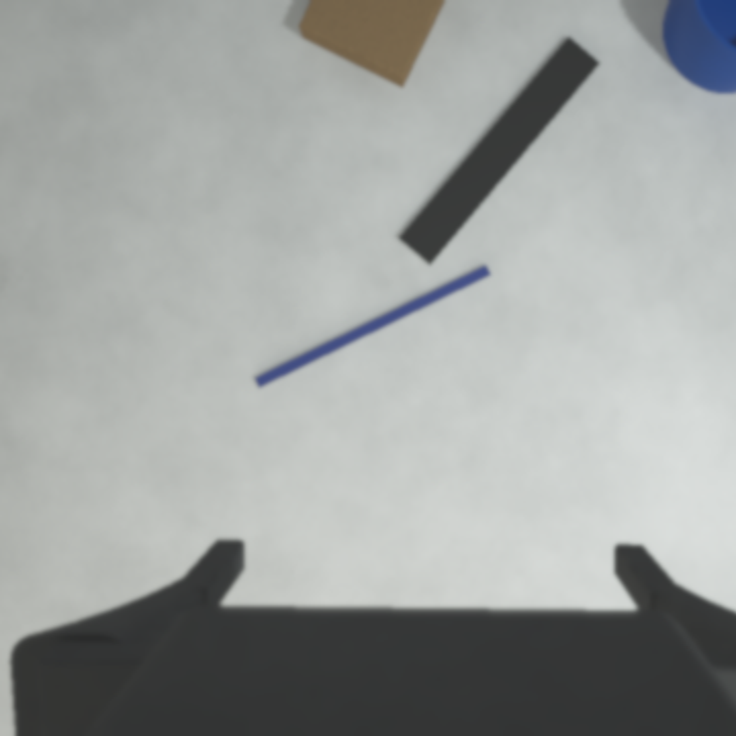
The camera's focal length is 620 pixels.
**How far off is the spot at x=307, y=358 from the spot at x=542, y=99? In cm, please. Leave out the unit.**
28.2

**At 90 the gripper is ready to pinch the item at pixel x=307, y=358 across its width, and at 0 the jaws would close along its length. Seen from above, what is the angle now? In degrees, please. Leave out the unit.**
27

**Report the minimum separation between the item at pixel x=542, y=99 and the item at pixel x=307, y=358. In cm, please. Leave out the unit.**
1.9

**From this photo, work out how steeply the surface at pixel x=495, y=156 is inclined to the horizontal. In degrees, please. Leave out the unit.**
0

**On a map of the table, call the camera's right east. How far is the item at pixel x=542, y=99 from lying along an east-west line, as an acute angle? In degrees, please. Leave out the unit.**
50

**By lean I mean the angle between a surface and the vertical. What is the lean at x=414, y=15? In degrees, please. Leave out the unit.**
90

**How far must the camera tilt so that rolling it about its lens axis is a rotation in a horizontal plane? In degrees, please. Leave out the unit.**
4

